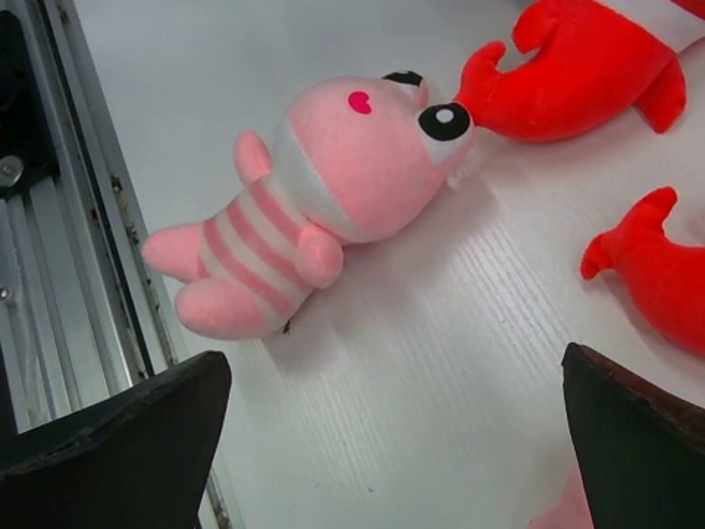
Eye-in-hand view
**Question:** Which side of the pink plush toy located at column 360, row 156, right or left, should a spoon go if it must sit between the pink plush toy and the striped torso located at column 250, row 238 in the picture? Format: JSON
**Answer:** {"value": "left"}

**Question:** Hand placement for shoving the striped torso toward the gripper: right or left side of it, from the camera's view? Format: JSON
**Answer:** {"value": "left"}

**Question:** If you swept your eyes down from the top edge of the picture, which of the striped torso or the pink plush toy would you come to first? Format: JSON
**Answer:** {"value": "the pink plush toy"}

